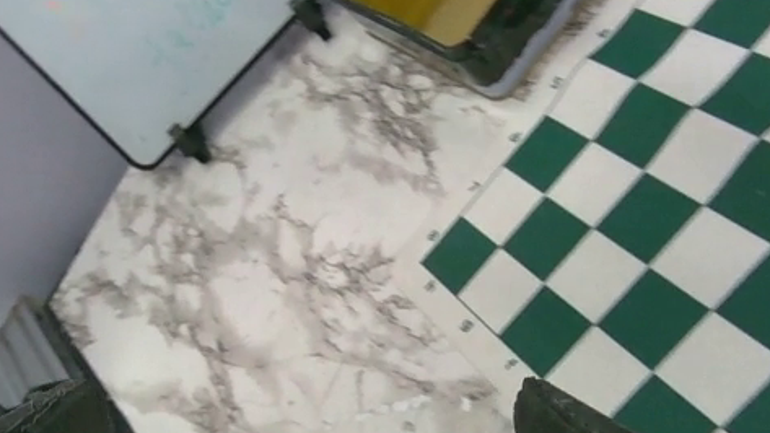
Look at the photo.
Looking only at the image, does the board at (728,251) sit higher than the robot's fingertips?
Yes.
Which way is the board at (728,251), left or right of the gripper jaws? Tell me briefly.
The board at (728,251) is positioned to the gripper's right.
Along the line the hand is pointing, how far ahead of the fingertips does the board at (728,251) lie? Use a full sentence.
Counting only the direction the gripper points, the board at (728,251) is ahead of the jaw tips by 13.9cm.
